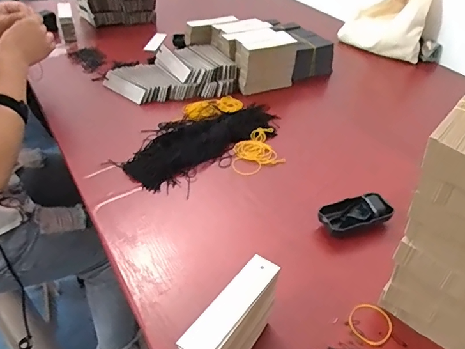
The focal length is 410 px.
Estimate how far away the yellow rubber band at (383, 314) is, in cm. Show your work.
Opposite edges: (351, 309), (389, 338)
Actual span ≈ 5.6 cm
Span in the image = √((389 - 351)² + (338 - 309)²) = 48 px
Distance = focal length · actual span / span in the image = 410 · 5.6 / 48 = 47.8 cm
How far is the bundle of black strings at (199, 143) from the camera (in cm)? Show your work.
Opposite edges: (132, 180), (263, 105)
Actual span ≈ 28.0 cm
Span in the image = √((263 - 132)² + (180 - 105)²) = 151 px
Distance = focal length · actual span / span in the image = 410 · 28.0 / 151 = 76.0 cm
